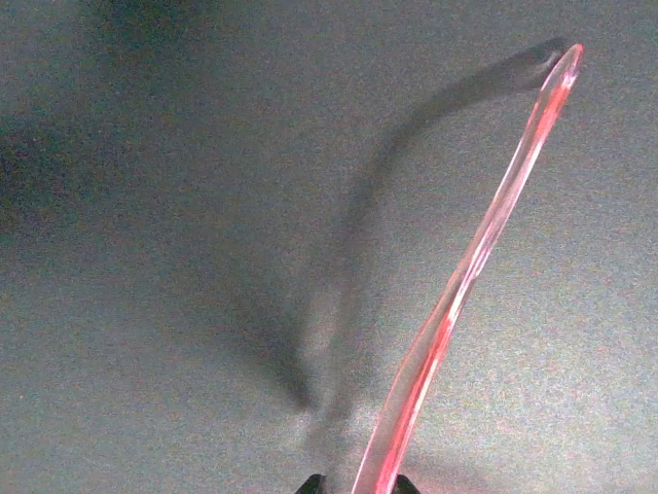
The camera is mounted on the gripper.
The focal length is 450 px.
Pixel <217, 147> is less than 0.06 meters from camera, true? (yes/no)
no
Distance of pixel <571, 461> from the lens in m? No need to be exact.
around 0.13 meters
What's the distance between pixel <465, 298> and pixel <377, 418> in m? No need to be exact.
around 0.04 meters
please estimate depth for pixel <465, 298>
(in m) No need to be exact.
around 0.12 meters
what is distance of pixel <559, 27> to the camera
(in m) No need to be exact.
around 0.11 meters
